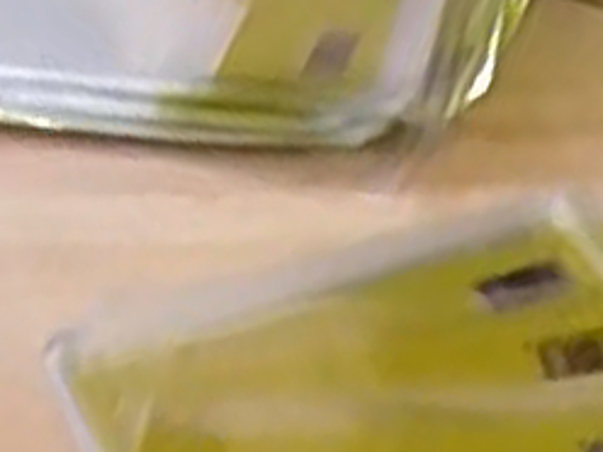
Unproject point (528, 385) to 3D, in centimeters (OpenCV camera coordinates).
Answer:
(8.4, 5.9, 68.3)

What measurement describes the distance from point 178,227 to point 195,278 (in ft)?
0.095

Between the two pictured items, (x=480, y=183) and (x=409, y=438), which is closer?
(x=409, y=438)

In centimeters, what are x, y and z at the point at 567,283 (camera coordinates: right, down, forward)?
(10.4, 2.2, 71.8)

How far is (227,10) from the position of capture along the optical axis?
813mm

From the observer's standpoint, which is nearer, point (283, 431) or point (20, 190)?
point (283, 431)

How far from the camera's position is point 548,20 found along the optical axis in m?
0.860

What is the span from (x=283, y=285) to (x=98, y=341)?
0.082 m

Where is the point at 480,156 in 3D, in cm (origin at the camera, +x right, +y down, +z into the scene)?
(7.6, -3.0, 77.4)

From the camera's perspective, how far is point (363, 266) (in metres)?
0.742

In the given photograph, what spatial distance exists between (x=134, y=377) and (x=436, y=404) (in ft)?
0.377

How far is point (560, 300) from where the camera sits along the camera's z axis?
0.713 m

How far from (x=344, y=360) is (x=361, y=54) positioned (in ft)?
0.499

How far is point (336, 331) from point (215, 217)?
80 millimetres

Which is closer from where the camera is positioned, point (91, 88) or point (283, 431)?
point (283, 431)

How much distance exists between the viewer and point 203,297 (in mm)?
728

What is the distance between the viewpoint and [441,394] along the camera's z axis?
0.681m

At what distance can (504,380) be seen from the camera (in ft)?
2.252

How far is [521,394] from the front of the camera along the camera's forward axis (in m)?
0.679

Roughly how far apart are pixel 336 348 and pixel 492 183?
0.110 m

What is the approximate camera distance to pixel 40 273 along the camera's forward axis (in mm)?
722
